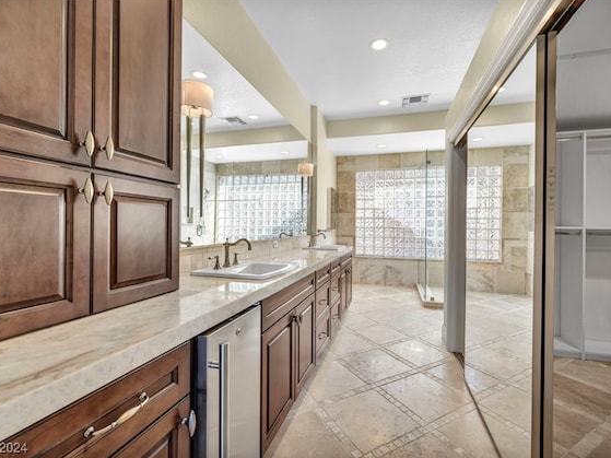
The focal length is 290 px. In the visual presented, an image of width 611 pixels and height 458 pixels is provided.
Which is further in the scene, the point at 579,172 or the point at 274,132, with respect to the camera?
the point at 274,132

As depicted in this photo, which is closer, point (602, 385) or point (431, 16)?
point (602, 385)

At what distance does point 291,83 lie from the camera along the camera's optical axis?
3420mm

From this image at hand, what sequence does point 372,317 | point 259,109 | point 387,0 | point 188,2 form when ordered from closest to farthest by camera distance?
point 188,2
point 387,0
point 259,109
point 372,317

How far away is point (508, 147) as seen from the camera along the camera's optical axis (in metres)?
1.57

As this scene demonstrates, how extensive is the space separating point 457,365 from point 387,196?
371 centimetres

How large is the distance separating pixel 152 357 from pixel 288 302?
994 millimetres

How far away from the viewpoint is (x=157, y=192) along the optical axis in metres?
1.16

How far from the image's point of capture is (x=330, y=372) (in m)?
2.43

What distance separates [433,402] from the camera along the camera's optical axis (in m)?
2.01

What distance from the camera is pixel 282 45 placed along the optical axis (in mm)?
2804

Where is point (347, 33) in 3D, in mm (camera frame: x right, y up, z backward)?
(372, 1729, -2583)

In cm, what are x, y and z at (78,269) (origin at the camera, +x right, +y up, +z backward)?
(-64, -11, -86)

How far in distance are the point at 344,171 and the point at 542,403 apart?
5.12m

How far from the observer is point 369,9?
7.50 feet

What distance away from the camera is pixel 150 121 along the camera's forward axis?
43.4 inches

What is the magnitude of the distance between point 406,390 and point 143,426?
6.36 ft

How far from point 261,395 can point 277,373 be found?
0.63ft

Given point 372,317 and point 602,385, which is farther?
point 372,317

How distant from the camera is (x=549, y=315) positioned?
1179 mm

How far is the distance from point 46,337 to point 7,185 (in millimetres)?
372

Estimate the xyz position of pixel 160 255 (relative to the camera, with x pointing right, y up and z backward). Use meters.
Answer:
(-0.57, -0.10, -1.18)

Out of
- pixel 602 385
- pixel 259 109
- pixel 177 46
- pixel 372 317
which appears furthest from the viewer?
pixel 372 317
